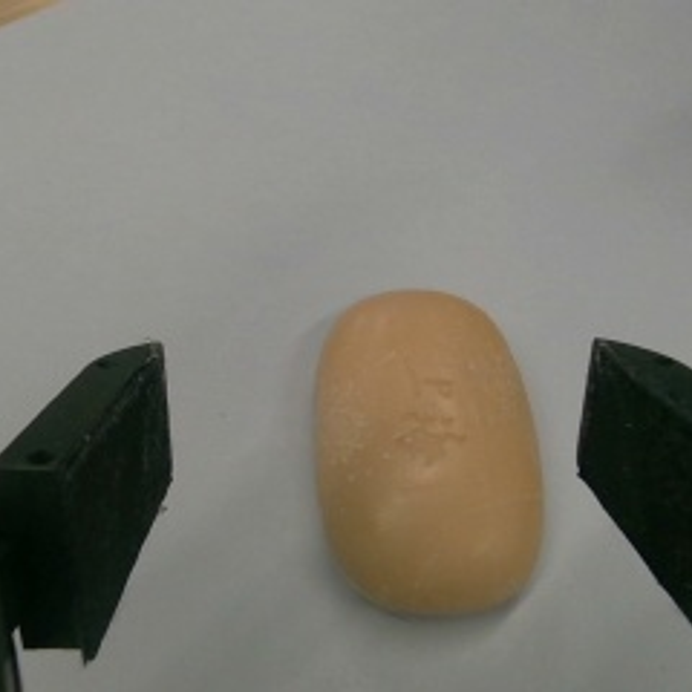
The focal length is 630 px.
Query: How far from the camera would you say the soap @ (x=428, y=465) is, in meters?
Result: Looks like 0.152 m.
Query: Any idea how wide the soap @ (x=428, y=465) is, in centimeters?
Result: Looks like 5.6 cm.
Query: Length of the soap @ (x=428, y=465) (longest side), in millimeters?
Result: 88 mm or so.
